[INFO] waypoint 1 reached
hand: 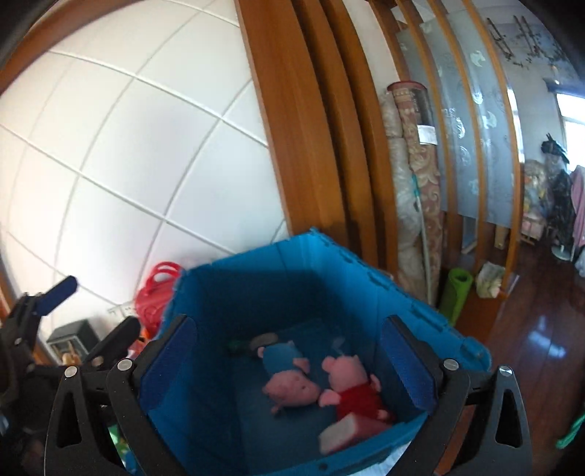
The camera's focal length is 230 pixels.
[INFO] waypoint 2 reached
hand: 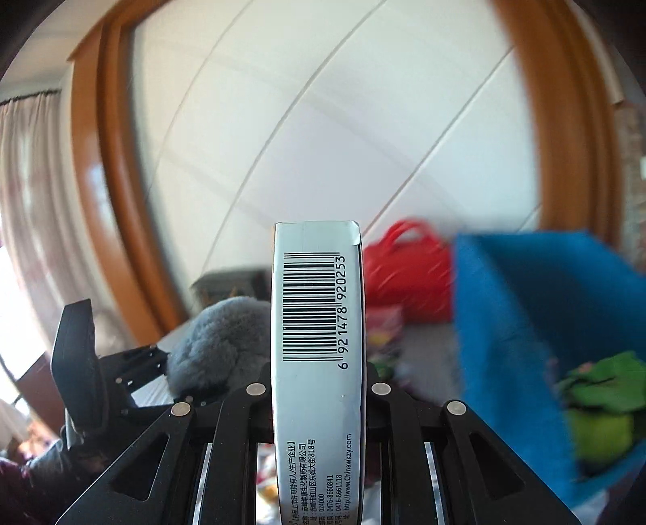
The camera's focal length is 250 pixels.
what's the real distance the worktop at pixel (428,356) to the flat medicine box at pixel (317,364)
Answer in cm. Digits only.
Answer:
59.9
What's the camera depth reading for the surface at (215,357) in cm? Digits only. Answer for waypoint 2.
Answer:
16.6
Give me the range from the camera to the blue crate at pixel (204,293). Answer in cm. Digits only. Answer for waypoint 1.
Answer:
61.0
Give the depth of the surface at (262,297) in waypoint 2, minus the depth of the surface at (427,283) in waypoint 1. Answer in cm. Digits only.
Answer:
-17.6
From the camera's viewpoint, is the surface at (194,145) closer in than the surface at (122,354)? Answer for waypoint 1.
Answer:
no
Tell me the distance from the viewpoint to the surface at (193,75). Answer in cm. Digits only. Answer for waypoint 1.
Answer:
59.1
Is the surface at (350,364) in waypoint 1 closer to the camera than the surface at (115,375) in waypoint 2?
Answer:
no
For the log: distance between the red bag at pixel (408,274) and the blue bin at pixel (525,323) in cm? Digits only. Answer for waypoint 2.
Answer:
43.9
